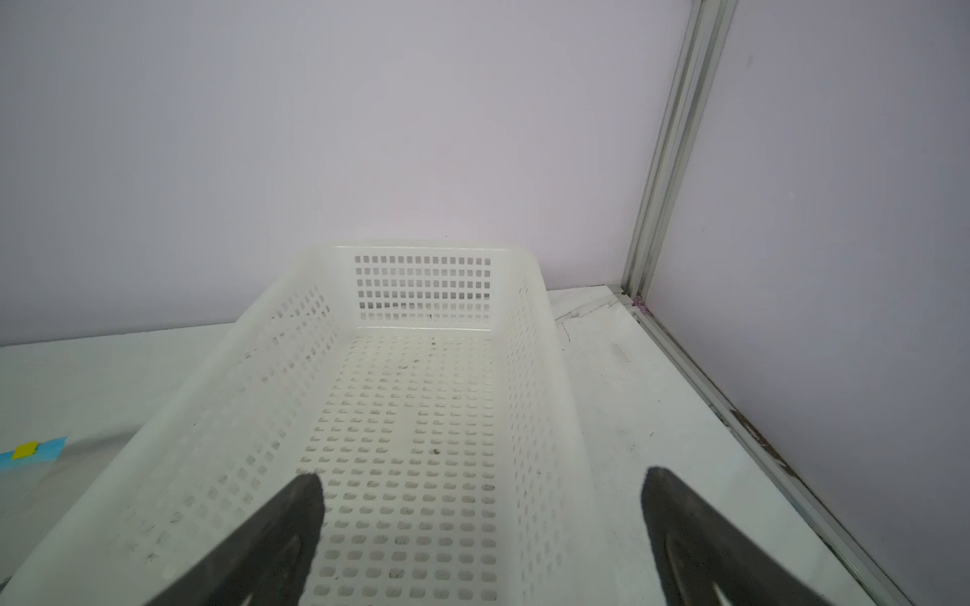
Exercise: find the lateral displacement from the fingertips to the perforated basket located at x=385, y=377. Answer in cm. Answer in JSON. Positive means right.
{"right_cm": -9.9}
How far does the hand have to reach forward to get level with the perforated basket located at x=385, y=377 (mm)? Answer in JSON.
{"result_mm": 234}
